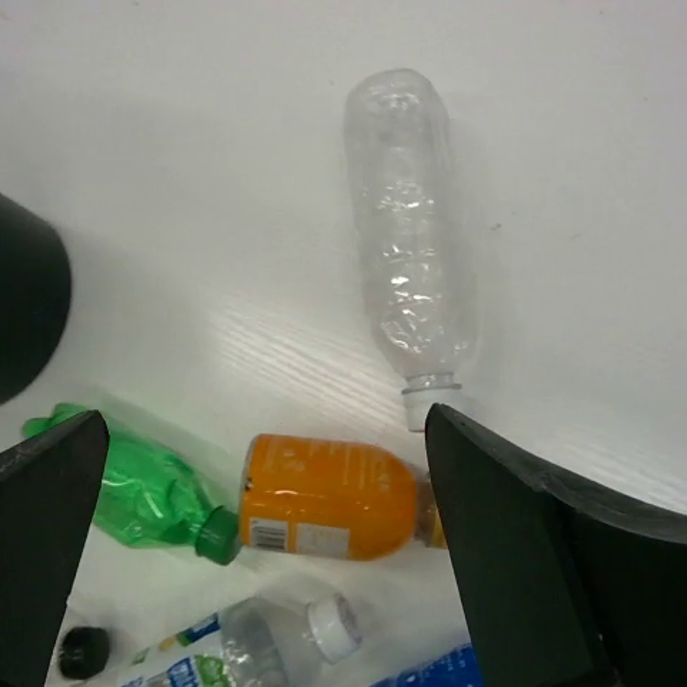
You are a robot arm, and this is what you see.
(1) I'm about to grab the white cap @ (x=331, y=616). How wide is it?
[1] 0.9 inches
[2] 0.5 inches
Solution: [1] 0.9 inches
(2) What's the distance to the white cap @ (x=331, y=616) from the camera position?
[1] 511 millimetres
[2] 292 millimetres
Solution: [2] 292 millimetres
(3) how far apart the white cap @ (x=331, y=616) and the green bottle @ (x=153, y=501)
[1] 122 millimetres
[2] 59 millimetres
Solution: [1] 122 millimetres
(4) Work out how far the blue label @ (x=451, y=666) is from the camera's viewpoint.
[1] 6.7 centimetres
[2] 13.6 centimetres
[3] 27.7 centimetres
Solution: [3] 27.7 centimetres
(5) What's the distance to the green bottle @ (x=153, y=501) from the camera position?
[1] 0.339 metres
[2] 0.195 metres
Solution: [1] 0.339 metres
